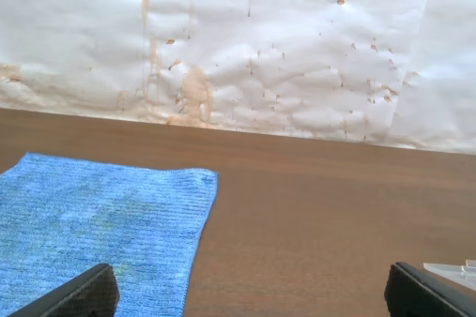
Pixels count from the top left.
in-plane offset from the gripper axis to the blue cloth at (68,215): Left 22.4 centimetres, down 13.4 centimetres.
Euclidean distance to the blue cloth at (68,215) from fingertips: 33.6 centimetres.
